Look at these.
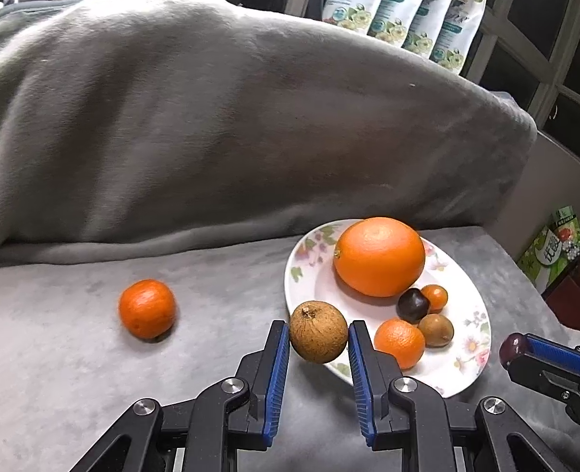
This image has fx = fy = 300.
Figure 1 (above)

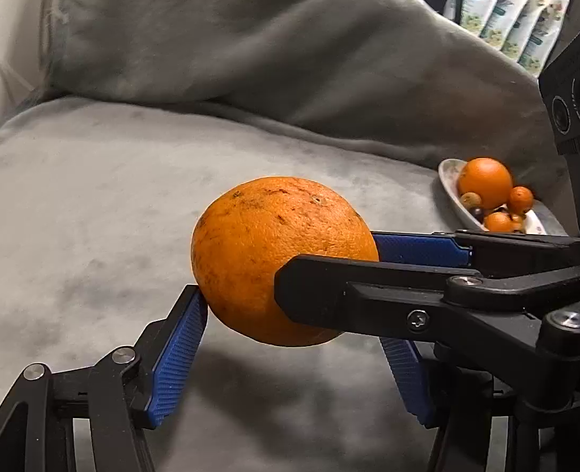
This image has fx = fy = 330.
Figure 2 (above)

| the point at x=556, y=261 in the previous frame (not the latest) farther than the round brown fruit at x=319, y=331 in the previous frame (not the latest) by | 381 mm. |
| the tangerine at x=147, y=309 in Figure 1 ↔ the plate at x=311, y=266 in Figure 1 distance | 126 mm. |
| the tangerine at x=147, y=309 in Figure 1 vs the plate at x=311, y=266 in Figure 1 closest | The tangerine. |
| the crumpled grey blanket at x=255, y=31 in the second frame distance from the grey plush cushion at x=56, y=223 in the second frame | 245 mm. |
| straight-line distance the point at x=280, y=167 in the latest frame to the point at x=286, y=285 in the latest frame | 232 mm. |
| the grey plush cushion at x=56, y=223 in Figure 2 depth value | 180 mm. |
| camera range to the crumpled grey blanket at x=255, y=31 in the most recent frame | 271 mm. |
